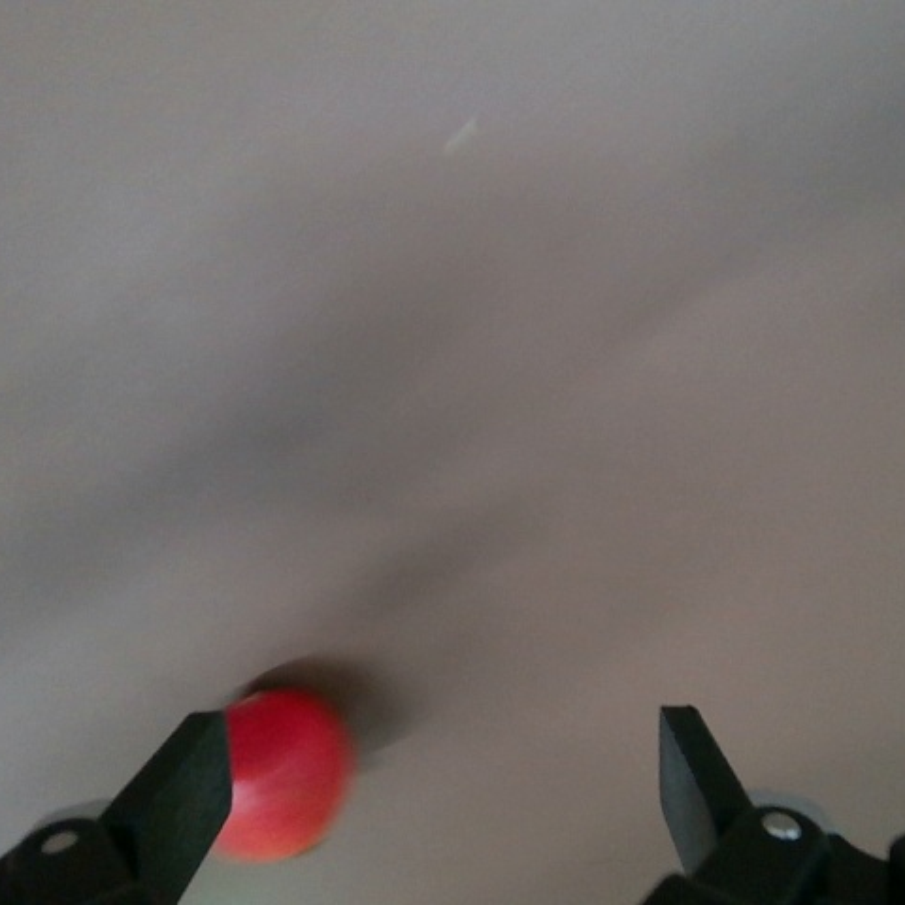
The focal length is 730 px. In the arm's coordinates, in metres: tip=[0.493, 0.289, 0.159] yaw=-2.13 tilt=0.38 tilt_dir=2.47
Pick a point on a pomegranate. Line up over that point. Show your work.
Pomegranate: at (287, 775)
Going straight down, the gripper lands at: (479, 416)
Error right in the image ≈ -0.087 m
Error up in the image ≈ -0.156 m
Image right, in the arm's axes = (cos(yaw), sin(yaw)) = (cos(-2.13), sin(-2.13)) = (-0.531, -0.848)
Image up, in the arm's axes = (-sin(yaw), cos(yaw)) = (0.848, -0.531)
Move = error right · image right + error up · image up = -0.087 · (-0.531, -0.848) + (-0.156) · (0.848, -0.531) = (-0.086, 0.157) m
New position = tip + move = (0.493, 0.289) + (-0.086, 0.157) = (0.407, 0.446) m
Length of the move = √((-0.086)² + 0.157²) = 0.179 m
Lined up before moving (within 0.02 m)? 0.179 ≥ 0.02, so no
